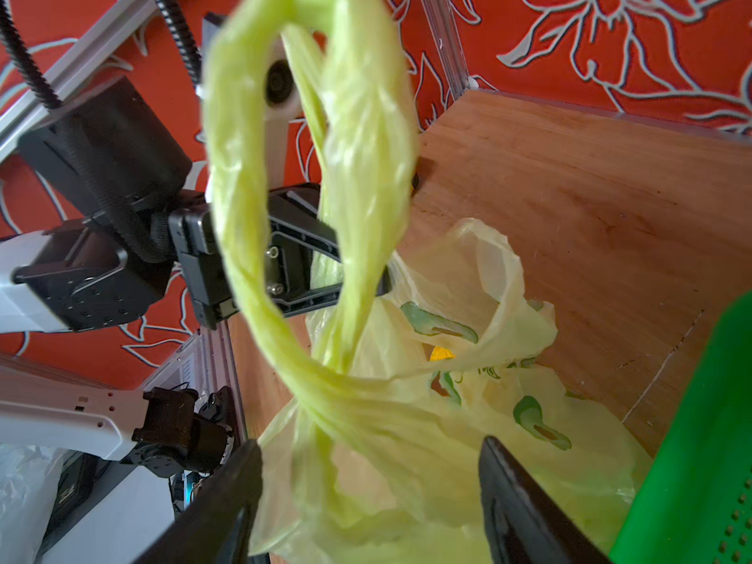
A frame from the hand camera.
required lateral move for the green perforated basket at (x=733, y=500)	Right
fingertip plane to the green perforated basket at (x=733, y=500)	7.7cm
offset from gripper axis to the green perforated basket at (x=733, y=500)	26.2cm to the right; 15.1cm down
